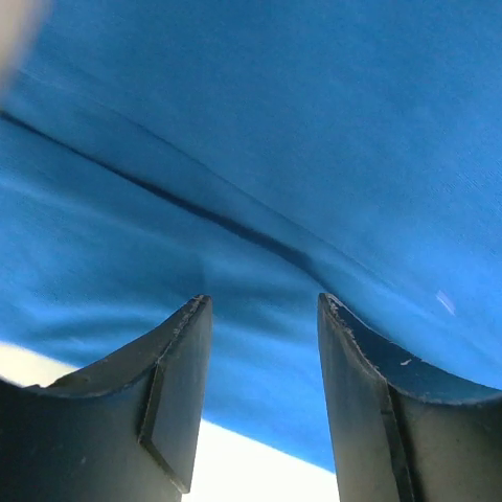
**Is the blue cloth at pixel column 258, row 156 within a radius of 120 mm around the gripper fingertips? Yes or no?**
Yes

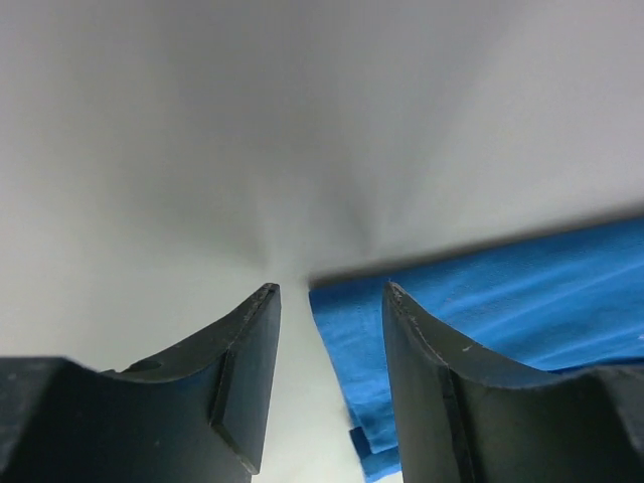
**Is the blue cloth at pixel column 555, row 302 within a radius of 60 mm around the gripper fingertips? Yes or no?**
No

